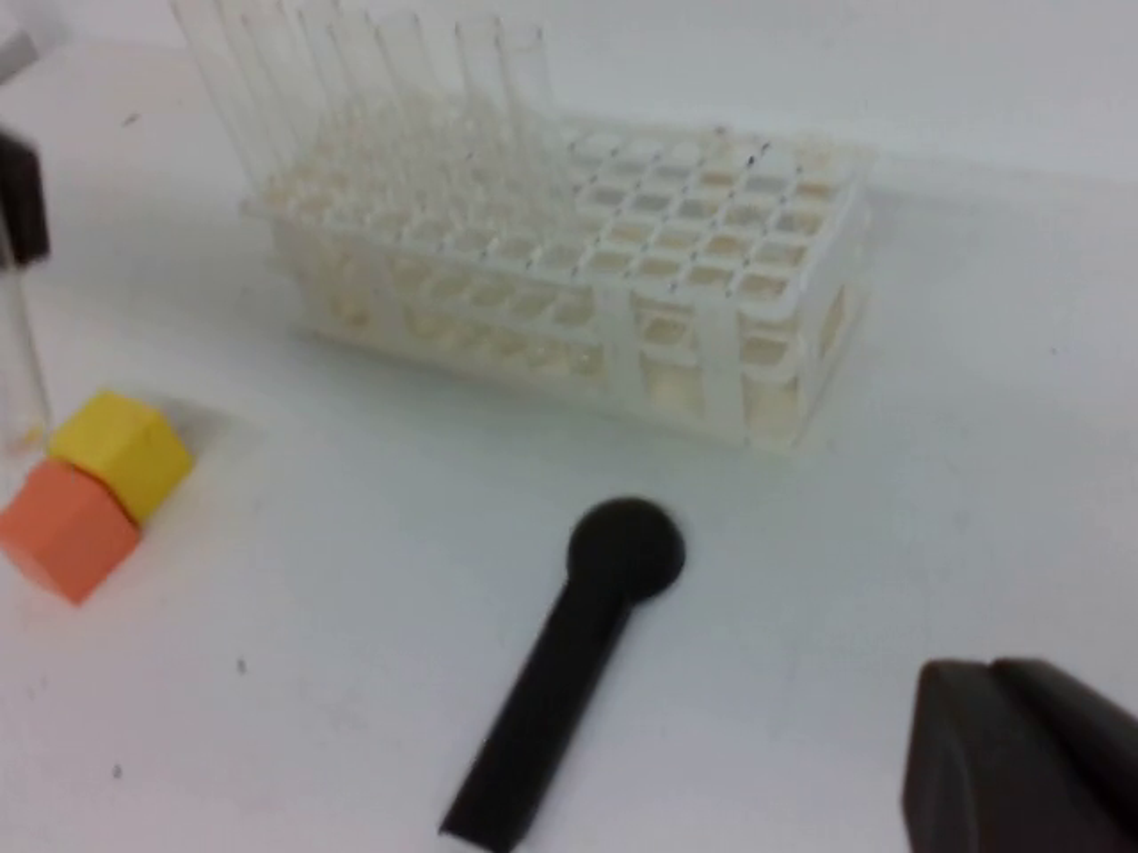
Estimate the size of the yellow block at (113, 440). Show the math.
Actual span ≈ 4.6 cm
Edge pixels: (78, 413), (172, 486)
Span in the image = √((172 - 78)² + (486 - 413)²) = 119 px
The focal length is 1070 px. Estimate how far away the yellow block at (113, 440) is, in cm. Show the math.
Distance = focal length · actual span / span in the image = 1070 · 4.6 / 119 = 41.4 cm
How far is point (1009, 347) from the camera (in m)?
0.42
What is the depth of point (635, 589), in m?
0.36
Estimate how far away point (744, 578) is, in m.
0.37
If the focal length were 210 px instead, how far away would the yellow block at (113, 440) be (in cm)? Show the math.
Distance = focal length · actual span / span in the image = 210 · 4.6 / 119 = 8.1 cm
